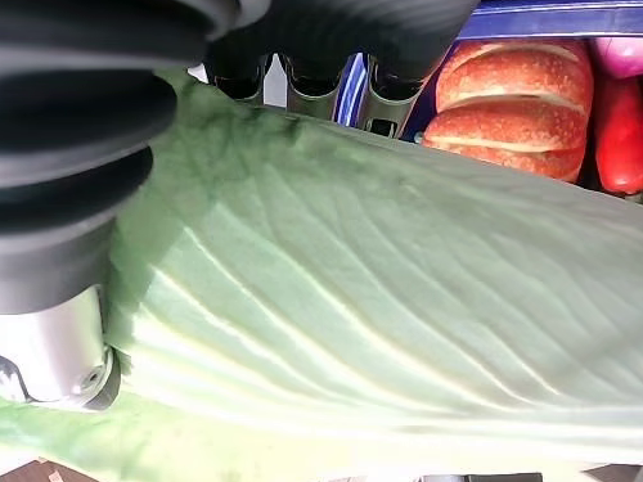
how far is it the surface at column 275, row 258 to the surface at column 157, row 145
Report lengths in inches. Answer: Straight line: 1.4 inches.
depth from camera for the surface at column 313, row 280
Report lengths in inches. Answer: Approximately 3.3 inches.
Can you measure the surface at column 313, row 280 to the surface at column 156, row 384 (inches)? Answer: Estimated: 1.8 inches.
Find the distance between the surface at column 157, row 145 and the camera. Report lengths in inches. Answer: Close to 3.3 inches.
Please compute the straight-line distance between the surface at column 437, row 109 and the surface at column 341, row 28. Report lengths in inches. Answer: roughly 15.3 inches
